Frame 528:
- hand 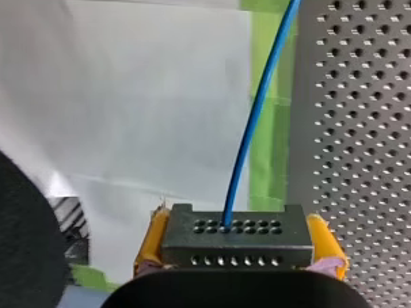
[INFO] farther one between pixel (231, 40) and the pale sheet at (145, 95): the pale sheet at (145, 95)
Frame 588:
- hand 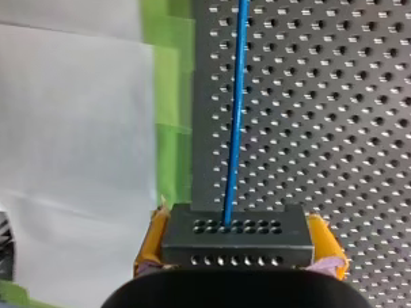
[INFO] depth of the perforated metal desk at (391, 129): 355 millimetres
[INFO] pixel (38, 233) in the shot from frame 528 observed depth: 594 millimetres
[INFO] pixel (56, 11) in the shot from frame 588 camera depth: 417 millimetres
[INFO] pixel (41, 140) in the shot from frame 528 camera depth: 569 millimetres
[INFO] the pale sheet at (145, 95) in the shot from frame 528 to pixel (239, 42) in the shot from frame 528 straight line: 130 millimetres
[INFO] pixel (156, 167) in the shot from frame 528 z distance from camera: 521 millimetres
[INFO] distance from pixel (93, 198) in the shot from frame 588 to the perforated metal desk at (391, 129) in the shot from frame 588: 363 millimetres
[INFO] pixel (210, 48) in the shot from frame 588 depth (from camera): 378 millimetres
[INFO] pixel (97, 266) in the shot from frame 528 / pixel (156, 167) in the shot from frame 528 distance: 259 millimetres
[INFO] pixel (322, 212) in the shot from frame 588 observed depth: 417 millimetres
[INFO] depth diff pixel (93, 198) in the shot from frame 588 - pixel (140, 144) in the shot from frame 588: 72 millimetres
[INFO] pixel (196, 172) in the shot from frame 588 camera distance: 449 millimetres
